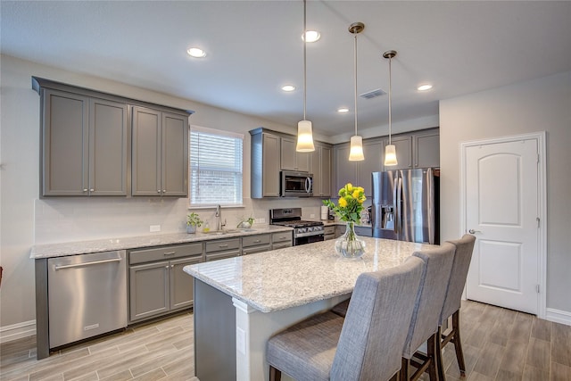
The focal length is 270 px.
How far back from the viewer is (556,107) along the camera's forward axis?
3035mm

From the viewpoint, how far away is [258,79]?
3.16 metres

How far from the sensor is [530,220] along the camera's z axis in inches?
125

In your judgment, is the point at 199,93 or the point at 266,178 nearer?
the point at 199,93

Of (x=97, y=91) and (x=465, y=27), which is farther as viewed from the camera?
(x=97, y=91)

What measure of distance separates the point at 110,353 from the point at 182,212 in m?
1.76

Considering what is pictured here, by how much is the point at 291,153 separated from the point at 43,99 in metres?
3.29

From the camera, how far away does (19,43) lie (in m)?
2.40

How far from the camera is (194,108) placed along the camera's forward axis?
3928mm

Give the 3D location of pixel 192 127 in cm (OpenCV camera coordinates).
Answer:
(-132, -90, 386)

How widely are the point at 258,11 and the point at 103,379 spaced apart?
9.82ft

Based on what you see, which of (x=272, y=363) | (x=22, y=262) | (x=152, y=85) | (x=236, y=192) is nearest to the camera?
(x=272, y=363)

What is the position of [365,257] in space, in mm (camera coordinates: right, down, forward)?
(650, 545, 2227)

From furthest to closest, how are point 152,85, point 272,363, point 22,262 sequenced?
point 152,85 > point 22,262 > point 272,363

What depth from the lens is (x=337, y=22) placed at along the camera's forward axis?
2.11 m

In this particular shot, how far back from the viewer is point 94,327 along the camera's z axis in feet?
8.53

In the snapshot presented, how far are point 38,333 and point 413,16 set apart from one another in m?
3.97

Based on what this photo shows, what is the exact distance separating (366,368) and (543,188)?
10.9 feet

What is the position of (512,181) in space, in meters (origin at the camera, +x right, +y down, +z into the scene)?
(2.75, -0.11, 3.31)

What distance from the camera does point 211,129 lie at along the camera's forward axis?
13.4 feet

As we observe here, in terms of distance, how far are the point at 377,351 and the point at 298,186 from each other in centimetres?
380

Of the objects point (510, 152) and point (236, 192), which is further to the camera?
point (236, 192)

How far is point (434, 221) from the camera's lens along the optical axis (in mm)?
3797
